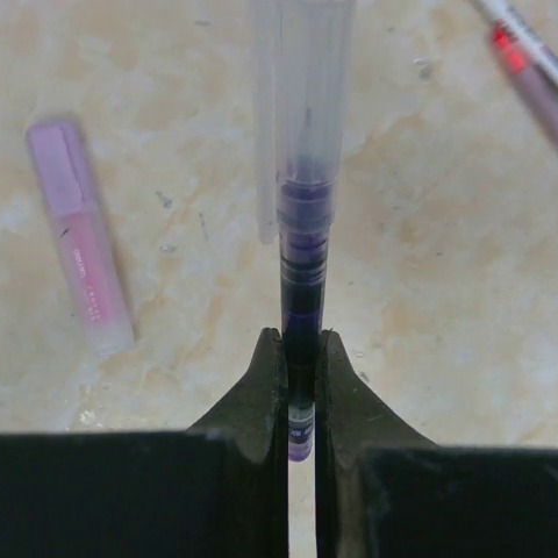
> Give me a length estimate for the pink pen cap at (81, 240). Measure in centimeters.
12.0cm
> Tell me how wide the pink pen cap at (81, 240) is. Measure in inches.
1.0in
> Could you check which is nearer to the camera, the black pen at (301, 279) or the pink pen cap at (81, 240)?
the black pen
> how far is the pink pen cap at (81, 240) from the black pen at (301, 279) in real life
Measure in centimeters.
17.8cm
